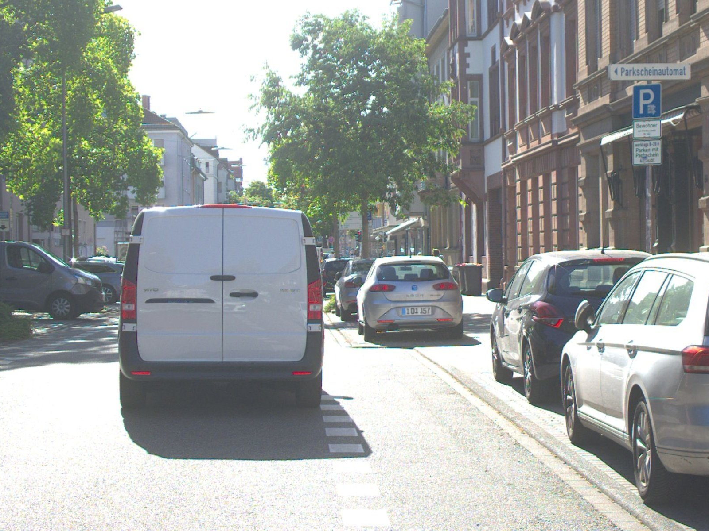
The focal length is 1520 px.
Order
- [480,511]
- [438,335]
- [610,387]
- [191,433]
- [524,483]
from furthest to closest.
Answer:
[438,335]
[191,433]
[610,387]
[524,483]
[480,511]

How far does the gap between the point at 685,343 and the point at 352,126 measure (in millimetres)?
33155

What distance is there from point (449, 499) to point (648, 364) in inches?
56.4

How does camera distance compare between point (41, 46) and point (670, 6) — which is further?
point (41, 46)

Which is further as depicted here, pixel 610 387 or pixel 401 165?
pixel 401 165

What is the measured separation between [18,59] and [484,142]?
59.3ft

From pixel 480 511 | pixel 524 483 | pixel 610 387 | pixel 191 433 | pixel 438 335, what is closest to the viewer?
pixel 480 511

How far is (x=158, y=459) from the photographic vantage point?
35.3ft

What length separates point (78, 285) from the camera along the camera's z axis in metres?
37.4

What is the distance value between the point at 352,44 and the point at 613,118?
432 inches

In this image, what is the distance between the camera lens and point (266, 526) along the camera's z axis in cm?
817

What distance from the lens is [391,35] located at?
129ft

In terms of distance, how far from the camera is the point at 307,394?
13143mm

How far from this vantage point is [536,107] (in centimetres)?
4277

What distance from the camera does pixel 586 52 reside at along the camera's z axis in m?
36.2

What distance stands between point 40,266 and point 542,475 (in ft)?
93.5

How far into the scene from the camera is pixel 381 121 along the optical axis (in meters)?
38.0

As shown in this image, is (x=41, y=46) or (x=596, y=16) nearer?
(x=596, y=16)

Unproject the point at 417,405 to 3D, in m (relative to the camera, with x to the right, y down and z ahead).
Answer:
(0.60, 1.34, 14.59)

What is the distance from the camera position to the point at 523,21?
45315 mm

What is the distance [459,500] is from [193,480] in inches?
73.9

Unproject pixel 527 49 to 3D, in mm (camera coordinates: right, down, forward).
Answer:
(5064, -6284, 44375)

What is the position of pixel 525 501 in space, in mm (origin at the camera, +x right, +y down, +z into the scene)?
(1047, 1439, 9294)
